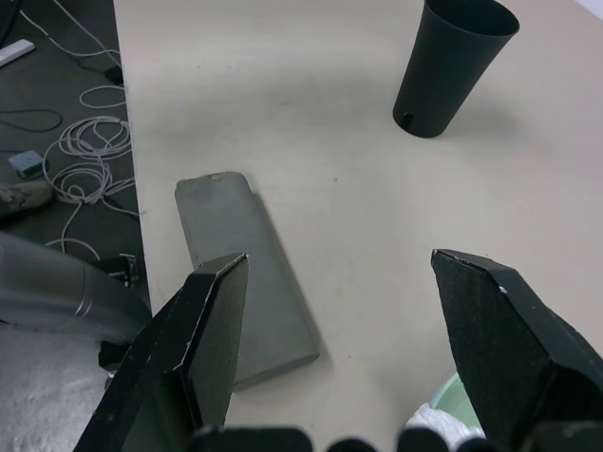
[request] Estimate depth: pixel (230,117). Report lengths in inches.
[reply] 14.4 in
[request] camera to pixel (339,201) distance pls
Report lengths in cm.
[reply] 32.6 cm
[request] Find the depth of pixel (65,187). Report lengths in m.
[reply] 1.010 m
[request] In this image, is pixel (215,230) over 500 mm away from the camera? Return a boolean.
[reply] false
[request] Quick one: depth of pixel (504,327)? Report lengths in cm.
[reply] 7.0 cm
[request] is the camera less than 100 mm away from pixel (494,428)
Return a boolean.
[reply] true
